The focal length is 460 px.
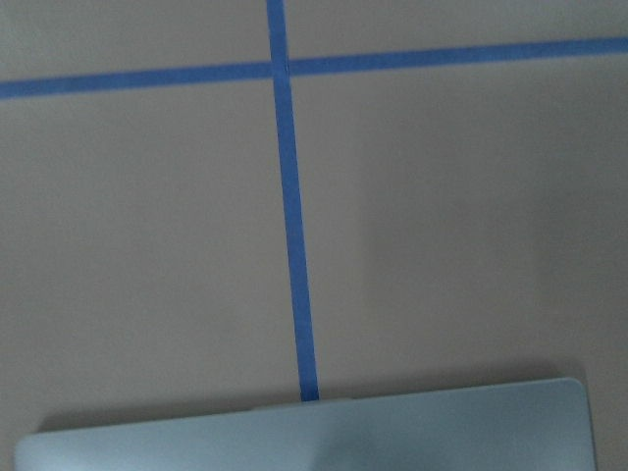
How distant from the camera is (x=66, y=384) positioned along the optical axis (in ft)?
0.82

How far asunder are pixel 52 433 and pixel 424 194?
24.0 cm

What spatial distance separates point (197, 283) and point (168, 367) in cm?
4.9

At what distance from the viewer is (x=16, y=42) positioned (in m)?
0.26

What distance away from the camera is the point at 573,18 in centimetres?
26.8

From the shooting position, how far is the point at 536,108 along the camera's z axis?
264mm

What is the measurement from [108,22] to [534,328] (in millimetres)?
300

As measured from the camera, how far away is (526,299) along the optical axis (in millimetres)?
258

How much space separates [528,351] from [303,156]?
168 mm

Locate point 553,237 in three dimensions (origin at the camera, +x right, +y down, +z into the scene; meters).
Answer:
(0.137, 0.000, 0.260)

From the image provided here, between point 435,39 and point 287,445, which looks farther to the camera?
point 435,39

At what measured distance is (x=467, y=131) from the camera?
0.26 metres

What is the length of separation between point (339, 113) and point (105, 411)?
8.33 inches

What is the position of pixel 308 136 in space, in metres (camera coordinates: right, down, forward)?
(-0.003, -0.058, 0.261)

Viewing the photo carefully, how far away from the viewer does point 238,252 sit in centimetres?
25.6

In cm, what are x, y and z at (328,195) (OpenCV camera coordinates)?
(0.8, -2.4, 25.9)

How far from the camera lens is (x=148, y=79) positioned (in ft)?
0.85

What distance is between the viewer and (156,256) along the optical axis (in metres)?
0.26

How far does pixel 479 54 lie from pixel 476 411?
20.2cm

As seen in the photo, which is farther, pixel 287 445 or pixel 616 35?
pixel 616 35
